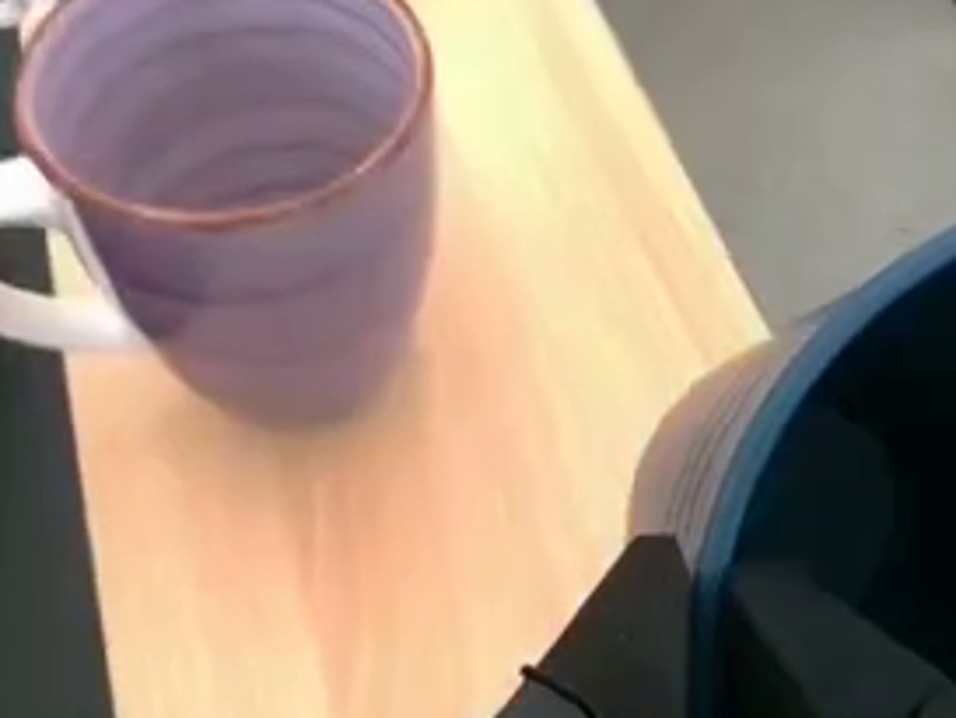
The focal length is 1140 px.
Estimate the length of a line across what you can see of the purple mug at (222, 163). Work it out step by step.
True size ≈ 9.2 cm
Endpoints: (14, 95), (433, 233)
Apparent size = sqrt((433 - 14)^2 + (233 - 95)^2) = 441 px
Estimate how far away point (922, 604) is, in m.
0.176
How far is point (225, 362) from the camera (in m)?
0.265
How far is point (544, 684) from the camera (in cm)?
7.3
